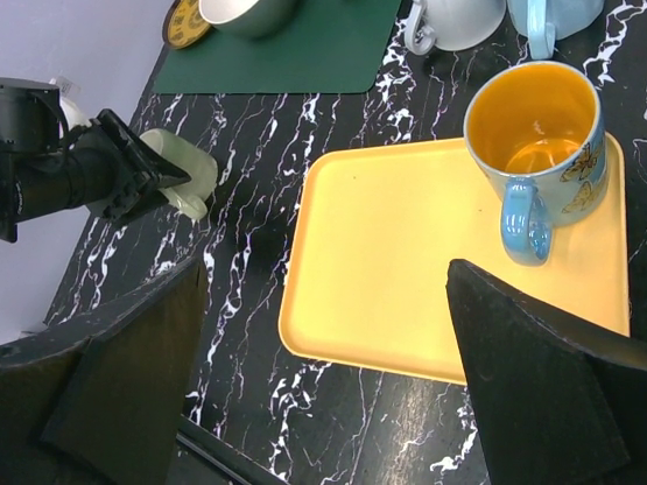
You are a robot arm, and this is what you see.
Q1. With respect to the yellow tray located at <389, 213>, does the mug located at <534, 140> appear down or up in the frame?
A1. up

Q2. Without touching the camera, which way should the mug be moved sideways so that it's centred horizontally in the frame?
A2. left

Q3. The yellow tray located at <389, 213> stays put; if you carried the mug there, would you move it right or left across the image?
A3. left

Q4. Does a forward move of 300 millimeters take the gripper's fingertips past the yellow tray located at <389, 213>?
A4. yes

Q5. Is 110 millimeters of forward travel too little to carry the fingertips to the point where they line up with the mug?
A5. yes

